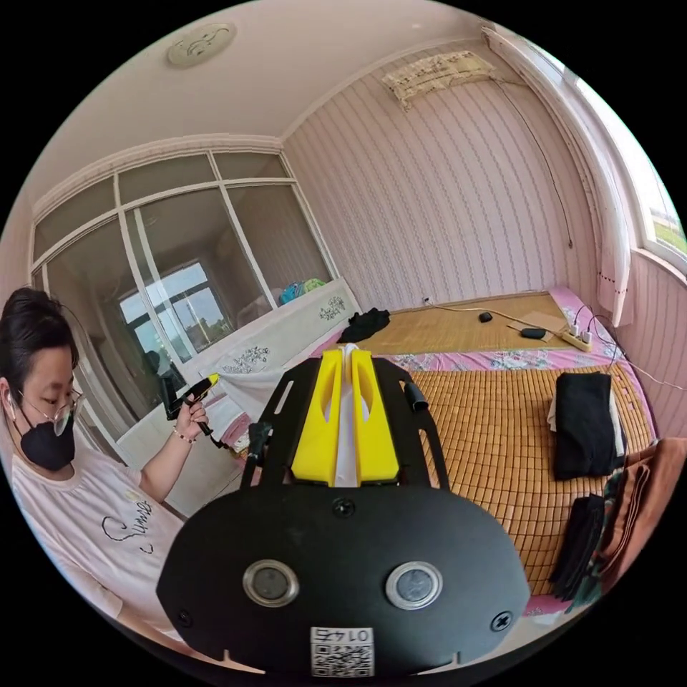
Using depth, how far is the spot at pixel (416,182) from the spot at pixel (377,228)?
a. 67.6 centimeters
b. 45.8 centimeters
b.
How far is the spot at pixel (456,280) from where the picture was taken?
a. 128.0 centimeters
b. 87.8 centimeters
a.
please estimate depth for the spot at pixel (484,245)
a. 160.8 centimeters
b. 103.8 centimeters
b.
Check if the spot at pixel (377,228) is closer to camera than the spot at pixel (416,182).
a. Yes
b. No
b.
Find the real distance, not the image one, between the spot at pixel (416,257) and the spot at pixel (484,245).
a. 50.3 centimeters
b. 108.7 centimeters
a.
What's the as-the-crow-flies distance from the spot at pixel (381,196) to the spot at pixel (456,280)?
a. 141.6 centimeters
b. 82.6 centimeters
b.
